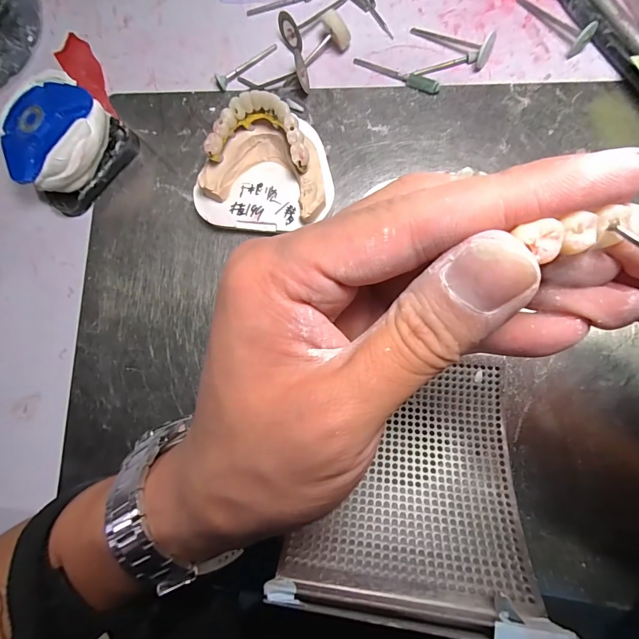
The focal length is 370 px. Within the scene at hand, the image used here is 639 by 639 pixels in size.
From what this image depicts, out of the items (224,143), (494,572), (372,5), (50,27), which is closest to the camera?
(494,572)

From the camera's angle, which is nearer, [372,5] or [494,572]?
[494,572]

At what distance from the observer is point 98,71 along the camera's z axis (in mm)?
243

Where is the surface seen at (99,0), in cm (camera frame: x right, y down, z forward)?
(-14.8, -21.5, 24.8)

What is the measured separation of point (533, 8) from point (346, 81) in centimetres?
11.1

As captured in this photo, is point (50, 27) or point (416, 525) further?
point (50, 27)

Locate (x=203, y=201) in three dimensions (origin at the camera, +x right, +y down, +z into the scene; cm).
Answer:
(-6.8, -6.9, 21.4)

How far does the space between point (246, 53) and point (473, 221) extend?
0.740 ft

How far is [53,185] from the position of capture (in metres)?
0.215

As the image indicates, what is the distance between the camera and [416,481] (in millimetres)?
170

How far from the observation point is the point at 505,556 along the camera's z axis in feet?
0.483

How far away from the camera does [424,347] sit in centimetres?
8.6

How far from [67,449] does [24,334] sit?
76 mm

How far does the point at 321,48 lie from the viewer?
0.728 ft

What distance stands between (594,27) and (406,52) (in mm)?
95

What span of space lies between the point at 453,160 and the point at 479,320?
15.7cm

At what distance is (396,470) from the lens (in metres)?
0.174

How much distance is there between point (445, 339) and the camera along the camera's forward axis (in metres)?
0.085

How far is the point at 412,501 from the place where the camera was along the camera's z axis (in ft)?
0.541

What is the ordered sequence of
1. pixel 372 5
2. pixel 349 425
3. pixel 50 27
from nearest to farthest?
1. pixel 349 425
2. pixel 372 5
3. pixel 50 27

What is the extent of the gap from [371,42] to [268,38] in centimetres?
6.4

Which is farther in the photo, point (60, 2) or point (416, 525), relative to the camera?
point (60, 2)

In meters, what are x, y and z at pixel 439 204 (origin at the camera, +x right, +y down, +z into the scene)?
(0.025, -0.024, 0.077)
